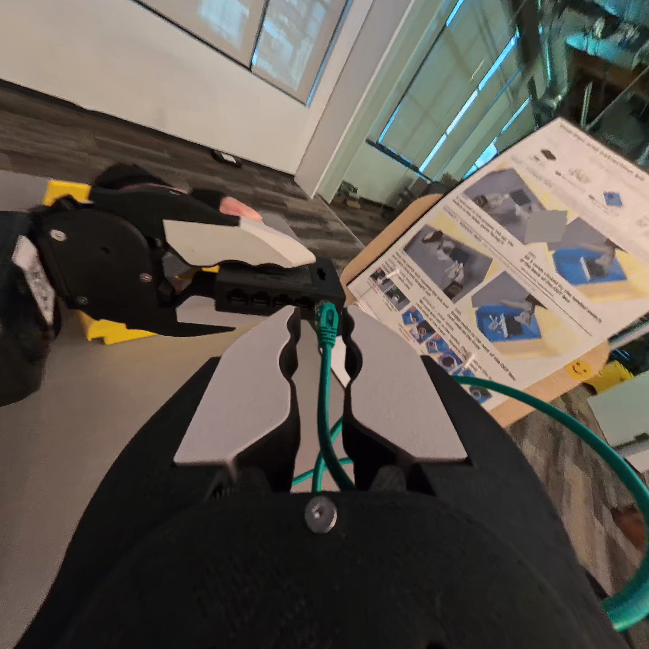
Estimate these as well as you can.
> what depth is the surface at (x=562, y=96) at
424.2 cm.
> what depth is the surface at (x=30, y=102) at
177.5 cm.
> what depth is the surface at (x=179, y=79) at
216.8 cm.
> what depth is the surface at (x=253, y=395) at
8.0 cm.
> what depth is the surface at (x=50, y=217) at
13.8 cm.
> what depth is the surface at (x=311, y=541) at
4.7 cm.
